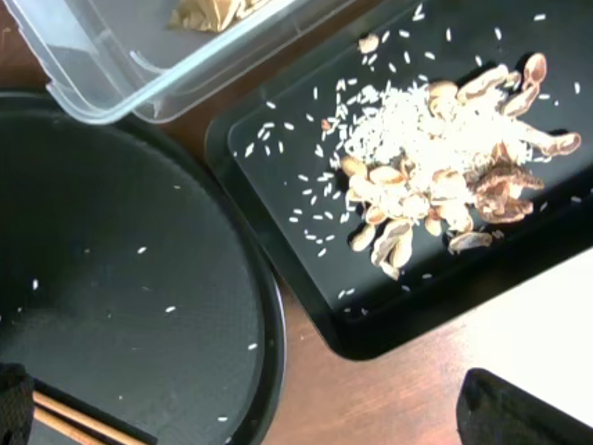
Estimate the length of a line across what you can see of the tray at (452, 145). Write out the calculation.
Actual size ≈ 19.6 cm
Opposite edges: (380, 6), (522, 280)
Apparent size = √((522 − 380)² + (280 − 6)²) = 309 px
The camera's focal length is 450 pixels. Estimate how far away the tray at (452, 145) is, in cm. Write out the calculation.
Distance = focal length × actual size ÷ apparent size = 450 × 19.6 ÷ 309 = 28.5 cm
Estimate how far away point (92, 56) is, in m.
0.267
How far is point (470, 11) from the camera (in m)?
0.274
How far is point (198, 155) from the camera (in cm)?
30.9
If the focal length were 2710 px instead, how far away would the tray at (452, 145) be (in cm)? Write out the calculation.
Distance = focal length × actual size ÷ apparent size = 2710 × 19.6 ÷ 309 = 171.9 cm
